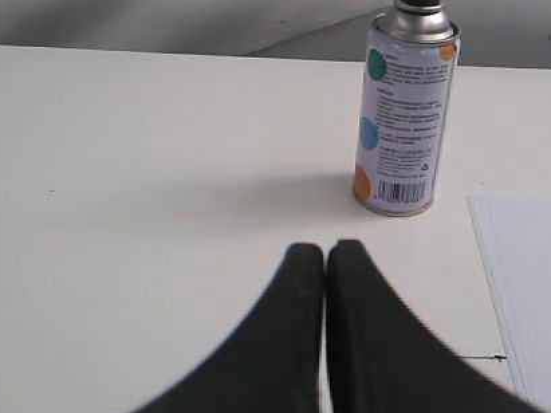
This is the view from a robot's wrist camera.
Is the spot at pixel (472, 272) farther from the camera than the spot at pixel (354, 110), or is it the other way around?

spot at pixel (354, 110)

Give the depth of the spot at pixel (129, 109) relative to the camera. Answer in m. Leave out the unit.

0.583

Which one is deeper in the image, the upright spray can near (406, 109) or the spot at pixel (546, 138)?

spot at pixel (546, 138)

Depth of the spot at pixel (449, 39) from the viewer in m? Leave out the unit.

0.366

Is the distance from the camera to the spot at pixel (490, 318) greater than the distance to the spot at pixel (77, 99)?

No.

